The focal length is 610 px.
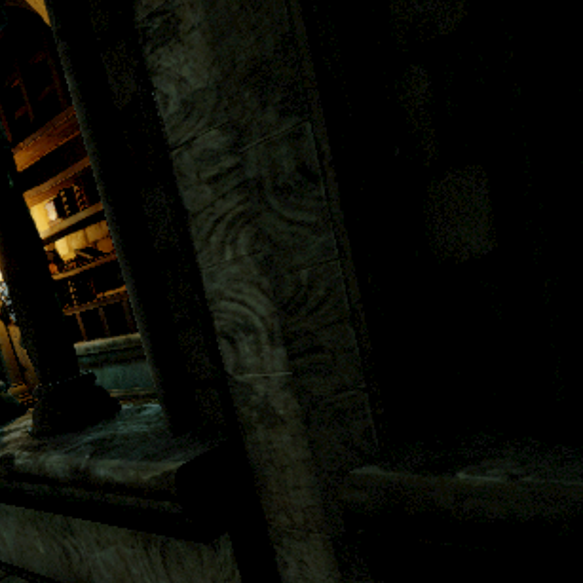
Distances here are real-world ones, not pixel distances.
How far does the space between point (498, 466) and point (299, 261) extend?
68cm

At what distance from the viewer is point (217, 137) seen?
1658mm

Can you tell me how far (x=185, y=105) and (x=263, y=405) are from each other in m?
0.83

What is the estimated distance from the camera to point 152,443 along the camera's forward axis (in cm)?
200

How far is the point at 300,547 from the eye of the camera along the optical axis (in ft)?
5.75

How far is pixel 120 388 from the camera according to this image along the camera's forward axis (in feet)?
26.5

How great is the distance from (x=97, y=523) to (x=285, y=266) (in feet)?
4.62

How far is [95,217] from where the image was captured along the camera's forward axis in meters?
7.88

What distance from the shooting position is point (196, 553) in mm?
1898

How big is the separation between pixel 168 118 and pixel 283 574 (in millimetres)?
1394

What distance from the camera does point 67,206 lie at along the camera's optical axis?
26.2 feet

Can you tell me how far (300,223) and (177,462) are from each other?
769mm

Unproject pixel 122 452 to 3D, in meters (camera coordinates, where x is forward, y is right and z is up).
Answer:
(1.97, -0.58, -0.55)

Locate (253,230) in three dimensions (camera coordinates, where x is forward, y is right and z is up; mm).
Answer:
(1645, -108, 145)

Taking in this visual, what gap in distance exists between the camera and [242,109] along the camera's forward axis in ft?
5.23

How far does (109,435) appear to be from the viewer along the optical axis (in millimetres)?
2277

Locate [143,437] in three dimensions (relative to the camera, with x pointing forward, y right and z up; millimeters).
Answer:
(2118, -545, -537)
